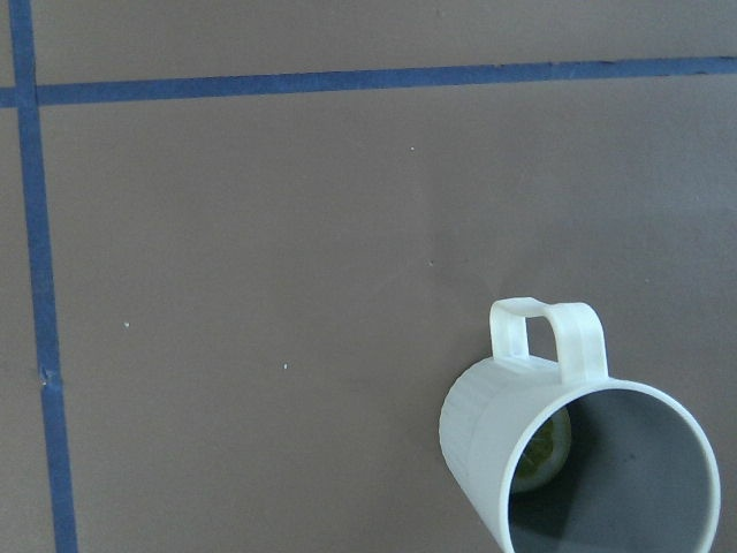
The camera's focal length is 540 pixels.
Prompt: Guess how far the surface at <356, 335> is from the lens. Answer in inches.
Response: 10.7

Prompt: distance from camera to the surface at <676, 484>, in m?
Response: 0.220

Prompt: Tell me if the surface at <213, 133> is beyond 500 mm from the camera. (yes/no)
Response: no

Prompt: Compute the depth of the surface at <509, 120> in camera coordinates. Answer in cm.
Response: 28.4

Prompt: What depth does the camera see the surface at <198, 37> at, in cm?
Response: 26.5

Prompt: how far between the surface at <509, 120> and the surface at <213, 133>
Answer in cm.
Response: 15.3

